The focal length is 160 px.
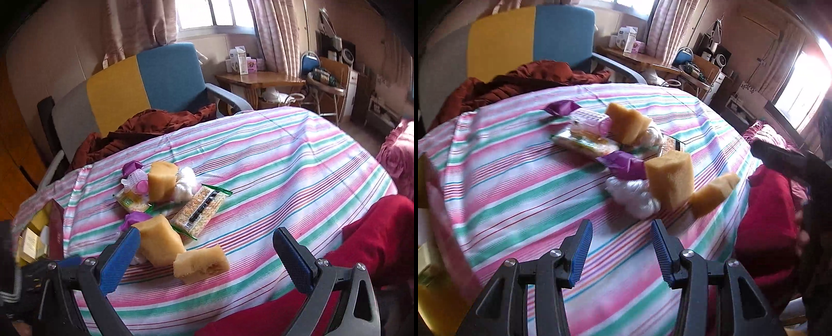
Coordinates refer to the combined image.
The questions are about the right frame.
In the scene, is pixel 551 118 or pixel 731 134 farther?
pixel 731 134

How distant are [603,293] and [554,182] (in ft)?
0.47

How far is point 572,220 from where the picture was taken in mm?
169

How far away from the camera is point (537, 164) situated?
20.2 cm

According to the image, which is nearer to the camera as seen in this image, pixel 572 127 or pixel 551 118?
pixel 572 127

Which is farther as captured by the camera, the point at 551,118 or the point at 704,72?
the point at 704,72

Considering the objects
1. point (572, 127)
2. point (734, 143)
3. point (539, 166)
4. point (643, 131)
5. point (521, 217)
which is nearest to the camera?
point (521, 217)

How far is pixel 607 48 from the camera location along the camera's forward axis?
922mm

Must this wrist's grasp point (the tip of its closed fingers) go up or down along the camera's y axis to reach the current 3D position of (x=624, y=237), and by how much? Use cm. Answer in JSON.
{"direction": "down", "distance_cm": 2.9}

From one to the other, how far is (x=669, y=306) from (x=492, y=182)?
269 millimetres

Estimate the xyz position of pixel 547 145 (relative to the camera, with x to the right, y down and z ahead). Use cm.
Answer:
(-11.5, -5.5, 22.7)

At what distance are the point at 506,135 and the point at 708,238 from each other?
1.198ft

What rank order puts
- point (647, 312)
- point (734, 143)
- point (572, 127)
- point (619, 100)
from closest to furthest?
point (647, 312) → point (572, 127) → point (619, 100) → point (734, 143)

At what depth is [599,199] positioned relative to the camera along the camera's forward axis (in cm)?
19.6

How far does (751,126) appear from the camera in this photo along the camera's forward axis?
185.4cm

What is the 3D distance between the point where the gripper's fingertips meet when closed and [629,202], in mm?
50

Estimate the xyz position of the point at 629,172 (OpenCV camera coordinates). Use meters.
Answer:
(0.010, -0.010, 0.189)

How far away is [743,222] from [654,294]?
0.615 feet

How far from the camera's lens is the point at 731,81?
5.928ft

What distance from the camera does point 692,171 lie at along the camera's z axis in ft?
0.64

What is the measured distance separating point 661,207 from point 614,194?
64mm

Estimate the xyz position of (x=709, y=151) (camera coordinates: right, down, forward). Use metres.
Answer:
(0.217, -0.070, 0.345)

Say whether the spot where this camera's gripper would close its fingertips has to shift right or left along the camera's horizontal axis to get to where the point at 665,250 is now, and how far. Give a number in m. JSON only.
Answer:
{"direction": "right", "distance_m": 0.025}

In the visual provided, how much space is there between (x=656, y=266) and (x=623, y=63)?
1.10 metres

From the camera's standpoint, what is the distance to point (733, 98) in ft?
6.39

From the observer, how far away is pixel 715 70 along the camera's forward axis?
1.45 m

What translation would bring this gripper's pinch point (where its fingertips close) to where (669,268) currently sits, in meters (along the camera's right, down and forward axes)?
(0.025, 0.010, -0.060)
